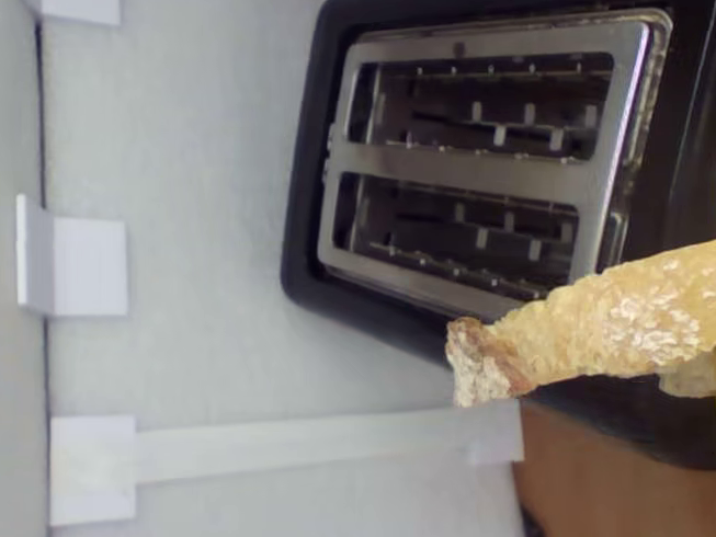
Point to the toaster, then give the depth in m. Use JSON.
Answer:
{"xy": [489, 176], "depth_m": 0.475}

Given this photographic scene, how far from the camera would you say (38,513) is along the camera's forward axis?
0.536 metres

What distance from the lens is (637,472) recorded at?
705 millimetres

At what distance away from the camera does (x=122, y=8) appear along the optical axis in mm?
682

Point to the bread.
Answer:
[656, 322]

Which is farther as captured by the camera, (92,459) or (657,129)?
(92,459)

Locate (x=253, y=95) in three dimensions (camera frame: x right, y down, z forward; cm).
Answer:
(-9.5, -15.7, 74.0)

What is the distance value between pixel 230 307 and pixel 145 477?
0.519ft

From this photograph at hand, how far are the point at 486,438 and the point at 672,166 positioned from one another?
0.452m

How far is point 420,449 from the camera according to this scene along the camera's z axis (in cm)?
75.1

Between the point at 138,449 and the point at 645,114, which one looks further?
the point at 138,449

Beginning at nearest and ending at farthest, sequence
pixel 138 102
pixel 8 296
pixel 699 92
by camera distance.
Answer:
pixel 699 92, pixel 8 296, pixel 138 102

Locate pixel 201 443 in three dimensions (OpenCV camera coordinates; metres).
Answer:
(-0.123, 0.138, 0.627)

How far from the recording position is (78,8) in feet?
2.162

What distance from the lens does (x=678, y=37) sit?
0.395 metres

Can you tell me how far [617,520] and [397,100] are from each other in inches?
15.87

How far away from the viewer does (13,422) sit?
1.688 ft

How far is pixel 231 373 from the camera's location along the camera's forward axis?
66.3 cm

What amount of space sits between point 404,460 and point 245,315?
0.201 m
